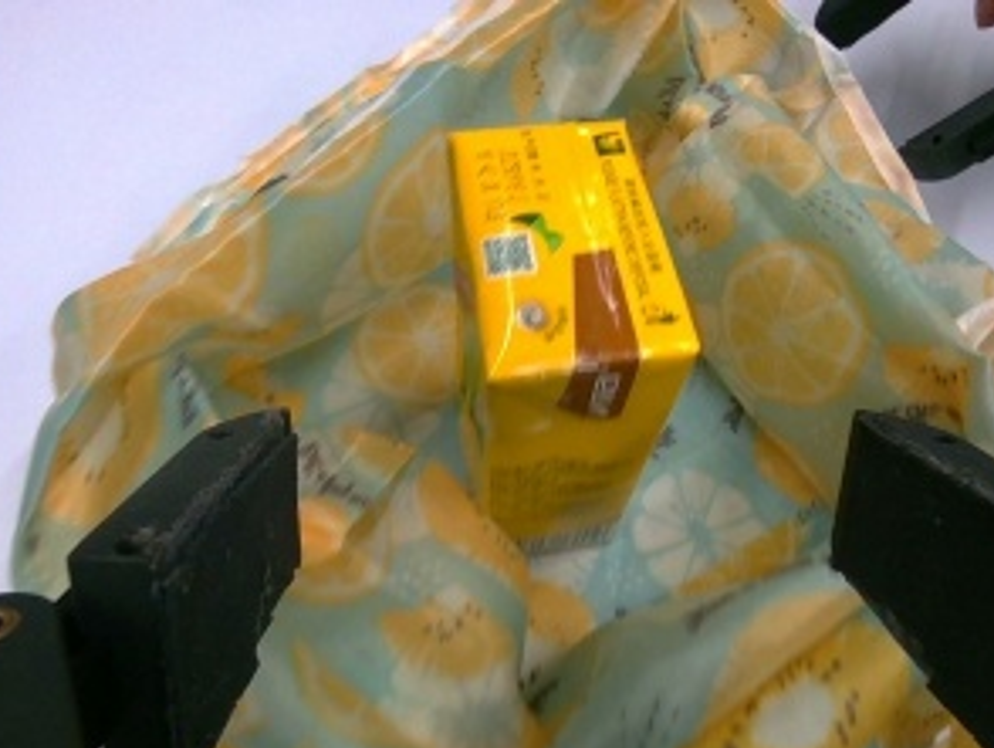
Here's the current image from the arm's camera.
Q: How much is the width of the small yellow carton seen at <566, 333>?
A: It's about 3.9 centimeters across.
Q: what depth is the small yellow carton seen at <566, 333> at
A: The depth is 13.2 centimeters.
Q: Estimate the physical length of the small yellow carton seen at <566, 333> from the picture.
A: 10.0 centimeters end to end.
